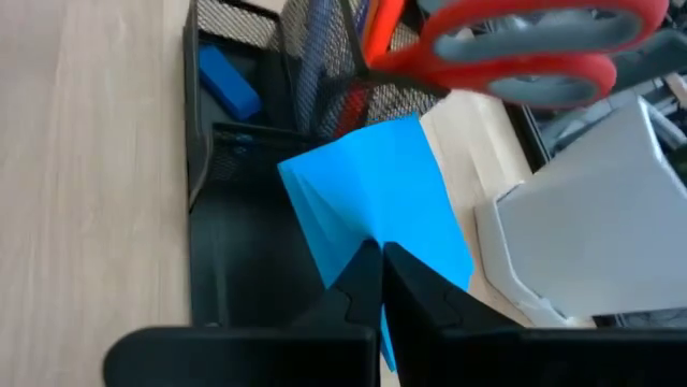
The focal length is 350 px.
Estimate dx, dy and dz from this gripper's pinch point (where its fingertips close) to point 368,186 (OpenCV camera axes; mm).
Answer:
(-3, -21, 1)

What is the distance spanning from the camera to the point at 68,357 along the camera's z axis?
0.133 meters

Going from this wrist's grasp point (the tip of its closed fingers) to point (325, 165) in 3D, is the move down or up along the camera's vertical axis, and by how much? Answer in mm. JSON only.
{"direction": "up", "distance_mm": 28}

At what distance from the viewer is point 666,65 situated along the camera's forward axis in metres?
1.153

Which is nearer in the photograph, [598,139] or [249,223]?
[249,223]

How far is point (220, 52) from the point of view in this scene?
0.223 meters

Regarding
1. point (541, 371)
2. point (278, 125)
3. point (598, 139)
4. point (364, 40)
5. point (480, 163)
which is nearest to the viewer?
point (541, 371)

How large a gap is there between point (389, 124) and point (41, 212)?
15.0 centimetres

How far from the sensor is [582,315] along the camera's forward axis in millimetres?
266

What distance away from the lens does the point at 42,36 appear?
17.4 cm

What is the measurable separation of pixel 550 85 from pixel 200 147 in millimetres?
157

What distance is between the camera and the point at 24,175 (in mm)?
148

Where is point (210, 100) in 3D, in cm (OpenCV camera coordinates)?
(-8.1, -5.7, 20.9)

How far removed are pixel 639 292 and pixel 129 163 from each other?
310 millimetres

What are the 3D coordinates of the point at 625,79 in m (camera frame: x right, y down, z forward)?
(1.019, -0.420, 1.250)

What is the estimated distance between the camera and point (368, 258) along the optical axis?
0.296 ft

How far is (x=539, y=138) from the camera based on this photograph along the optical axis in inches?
16.70

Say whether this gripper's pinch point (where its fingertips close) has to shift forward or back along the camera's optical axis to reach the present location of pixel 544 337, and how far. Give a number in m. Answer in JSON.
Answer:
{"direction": "back", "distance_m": 0.075}

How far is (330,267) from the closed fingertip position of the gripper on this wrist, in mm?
16

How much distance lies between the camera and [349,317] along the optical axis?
6.1cm

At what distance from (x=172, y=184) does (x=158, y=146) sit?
0.022m

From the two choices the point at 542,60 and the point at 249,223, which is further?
the point at 249,223

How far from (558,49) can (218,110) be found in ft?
0.576

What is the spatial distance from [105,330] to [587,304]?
29.8 centimetres

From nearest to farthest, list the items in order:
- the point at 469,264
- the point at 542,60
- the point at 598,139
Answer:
the point at 542,60, the point at 469,264, the point at 598,139

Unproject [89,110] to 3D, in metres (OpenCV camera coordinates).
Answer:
(-0.128, -0.042, 0.173)

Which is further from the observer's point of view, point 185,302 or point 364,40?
point 364,40
